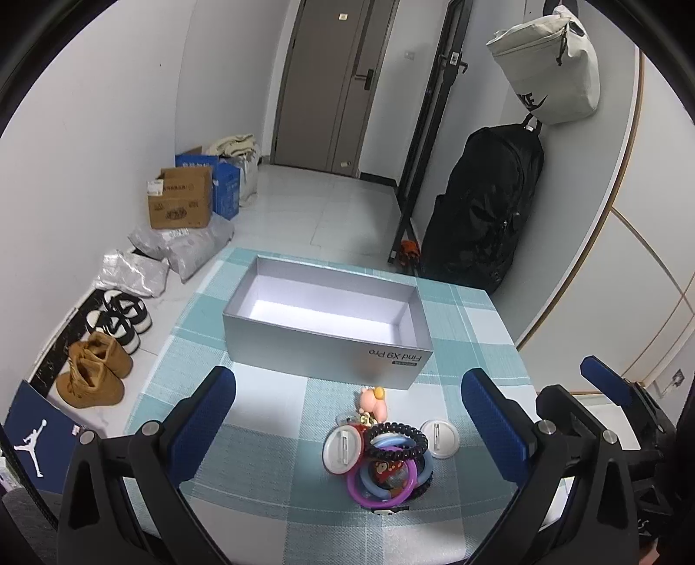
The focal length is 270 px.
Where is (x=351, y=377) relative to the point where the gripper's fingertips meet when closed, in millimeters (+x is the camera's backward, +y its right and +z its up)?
(-110, 5, -40)

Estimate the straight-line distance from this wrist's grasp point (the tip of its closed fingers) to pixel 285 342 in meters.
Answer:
0.097

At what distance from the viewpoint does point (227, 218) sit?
4.069 ft

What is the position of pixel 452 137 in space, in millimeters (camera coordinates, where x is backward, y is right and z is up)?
(-1001, 483, 725)

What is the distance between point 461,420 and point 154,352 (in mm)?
801

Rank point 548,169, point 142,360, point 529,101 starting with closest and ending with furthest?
point 529,101
point 548,169
point 142,360

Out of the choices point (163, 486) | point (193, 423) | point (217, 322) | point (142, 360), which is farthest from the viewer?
point (142, 360)

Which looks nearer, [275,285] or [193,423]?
[193,423]

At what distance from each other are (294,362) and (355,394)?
0.210 feet

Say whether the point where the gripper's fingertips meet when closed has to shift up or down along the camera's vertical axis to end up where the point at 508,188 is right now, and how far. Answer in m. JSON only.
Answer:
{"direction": "up", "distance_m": 0.241}

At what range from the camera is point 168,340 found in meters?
0.229

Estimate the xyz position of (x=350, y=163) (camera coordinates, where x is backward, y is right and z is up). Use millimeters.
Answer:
(-2272, 32, 1237)

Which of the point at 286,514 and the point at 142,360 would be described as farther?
the point at 142,360

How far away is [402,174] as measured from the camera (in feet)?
7.024

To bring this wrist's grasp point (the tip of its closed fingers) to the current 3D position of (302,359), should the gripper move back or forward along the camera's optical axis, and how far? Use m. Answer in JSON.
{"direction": "forward", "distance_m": 0.095}

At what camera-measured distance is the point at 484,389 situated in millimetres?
85

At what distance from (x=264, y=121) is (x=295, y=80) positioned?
485mm

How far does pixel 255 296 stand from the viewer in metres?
0.293

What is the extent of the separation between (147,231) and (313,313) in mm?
975

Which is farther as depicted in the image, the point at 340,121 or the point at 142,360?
the point at 340,121

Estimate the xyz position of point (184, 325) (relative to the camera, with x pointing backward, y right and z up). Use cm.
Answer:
(-25.0, -17.4, -3.1)

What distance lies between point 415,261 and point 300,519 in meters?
1.152

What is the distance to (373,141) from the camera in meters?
2.115

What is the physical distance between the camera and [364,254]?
50.38 inches

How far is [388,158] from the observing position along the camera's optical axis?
2.213 m

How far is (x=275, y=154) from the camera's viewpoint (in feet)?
7.317

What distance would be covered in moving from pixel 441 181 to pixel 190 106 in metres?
1.288
